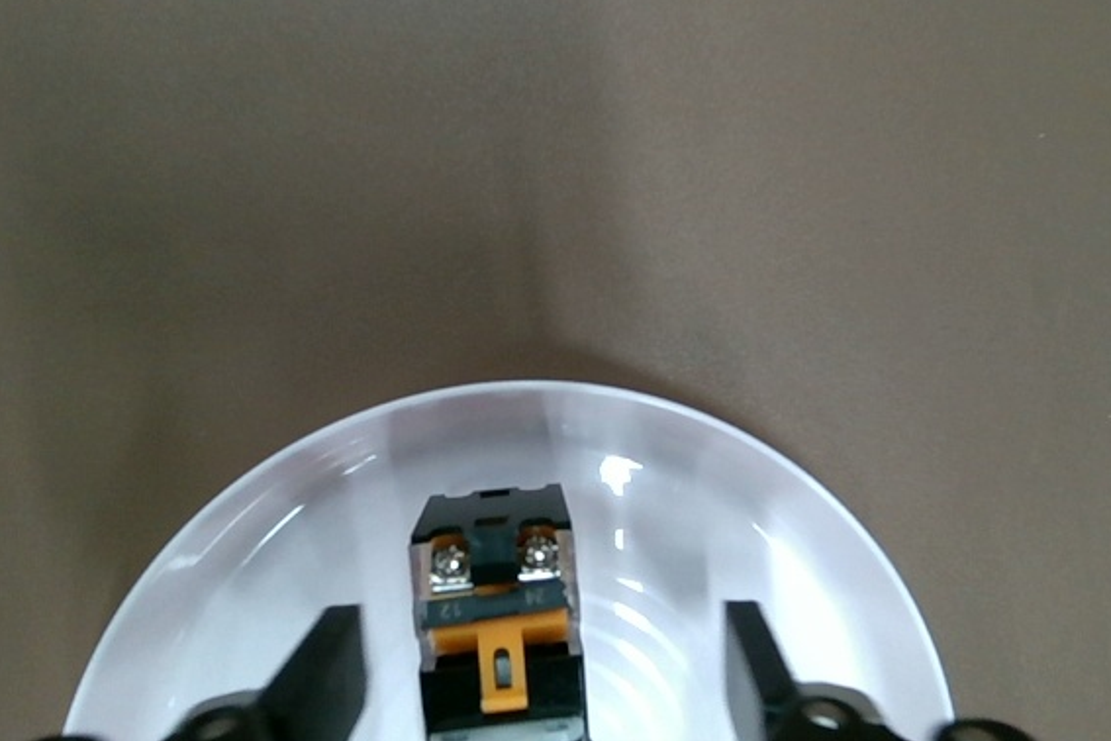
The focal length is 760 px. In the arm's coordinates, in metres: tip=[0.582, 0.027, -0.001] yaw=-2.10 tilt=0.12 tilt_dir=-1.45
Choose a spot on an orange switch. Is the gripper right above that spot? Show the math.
Orange switch: pixel (502, 634)
Spot straight below the gripper: (542, 628)
Error right in the image ≈ -0.008 m
Error up in the image ≈ 0.012 m
Image right, in the arm's axes = (cos(yaw), sin(yaw)) = (cos(-2.10), sin(-2.10)) = (-0.505, -0.863)
Image up, in the arm's axes = (-sin(yaw), cos(yaw)) = (0.863, -0.505)
Move = error right × image right + error up × image up = -0.008 × (-0.505, -0.863) + 0.012 × (0.863, -0.505) = (0.014, 0.001) m
New position = tip + move = (0.582, 0.027) + (0.014, 0.001) = (0.596, 0.028) m
Length of the move = √(0.014² + 0.001²) = 0.014 m
Lined up (within 0.02 m)? 0.014 < 0.02, so yes
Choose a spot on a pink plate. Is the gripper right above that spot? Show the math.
Pink plate: pixel (786, 524)
Spot straight below the gripper: (542, 628)
Error right in the image ≈ 0.053 m
Error up in the image ≈ 0.022 m
Image right, in the arm's axes = (cos(yaw), sin(yaw)) = (cos(-2.10), sin(-2.10)) = (-0.505, -0.863)
Image up, in the arm's axes = (-sin(yaw), cos(yaw)) = (0.863, -0.505)
Move = error right × image right + error up × image up = 0.053 × (-0.505, -0.863) + 0.022 × (0.863, -0.505) = (-0.008, -0.057) m
New position = tip + move = (0.582, 0.027) + (-0.008, -0.057) = (0.574, -0.030) m
Length of the move = √((-0.008)² + (-0.057)²) = 0.058 m
Lined up (within 0.02 m)? 0.058 ≥ 0.02, so no
